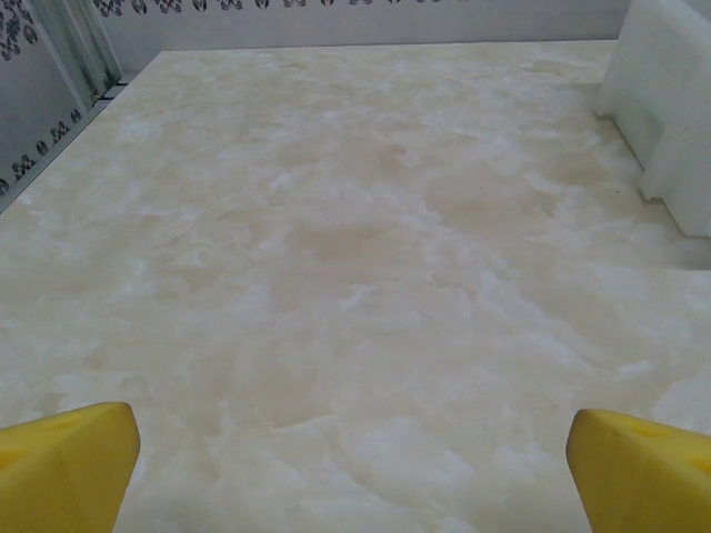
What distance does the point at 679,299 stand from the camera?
0.192m

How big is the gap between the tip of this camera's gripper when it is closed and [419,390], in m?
0.084

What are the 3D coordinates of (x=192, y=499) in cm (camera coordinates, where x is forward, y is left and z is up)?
(15.0, 5.4, -7.9)

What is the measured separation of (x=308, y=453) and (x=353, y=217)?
13.1 cm

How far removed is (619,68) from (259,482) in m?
0.318

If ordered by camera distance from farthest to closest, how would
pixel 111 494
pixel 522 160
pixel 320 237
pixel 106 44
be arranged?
pixel 106 44 → pixel 522 160 → pixel 320 237 → pixel 111 494

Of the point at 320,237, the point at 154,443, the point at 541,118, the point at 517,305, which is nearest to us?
the point at 154,443

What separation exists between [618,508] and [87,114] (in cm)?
47.5

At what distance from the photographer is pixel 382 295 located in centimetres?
20.5

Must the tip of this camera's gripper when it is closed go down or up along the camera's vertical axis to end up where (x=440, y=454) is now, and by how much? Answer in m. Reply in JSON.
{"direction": "down", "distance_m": 0.031}

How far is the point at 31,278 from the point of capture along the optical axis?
229mm

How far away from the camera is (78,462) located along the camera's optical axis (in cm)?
7.7

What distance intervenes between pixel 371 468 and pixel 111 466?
0.300 feet

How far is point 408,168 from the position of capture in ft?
0.894

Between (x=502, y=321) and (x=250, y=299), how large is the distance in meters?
0.116

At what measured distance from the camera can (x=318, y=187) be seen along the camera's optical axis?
0.266 meters

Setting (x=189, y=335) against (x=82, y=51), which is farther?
(x=82, y=51)

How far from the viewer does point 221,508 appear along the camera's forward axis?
147mm

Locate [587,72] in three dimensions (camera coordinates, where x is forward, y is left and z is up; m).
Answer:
(0.344, -0.190, 0.157)

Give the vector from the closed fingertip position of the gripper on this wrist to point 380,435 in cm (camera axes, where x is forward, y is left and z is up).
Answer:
(6.7, -1.1, -2.7)

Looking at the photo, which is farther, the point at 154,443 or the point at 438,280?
the point at 438,280

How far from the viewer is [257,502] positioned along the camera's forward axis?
14.8 centimetres

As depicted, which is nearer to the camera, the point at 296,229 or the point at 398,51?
the point at 296,229

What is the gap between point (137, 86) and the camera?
1.269 ft

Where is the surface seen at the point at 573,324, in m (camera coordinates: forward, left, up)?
(0.187, -0.097, -0.024)

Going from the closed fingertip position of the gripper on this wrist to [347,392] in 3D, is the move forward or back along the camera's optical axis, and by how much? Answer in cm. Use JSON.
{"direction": "forward", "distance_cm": 7.9}

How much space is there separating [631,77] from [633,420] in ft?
0.858
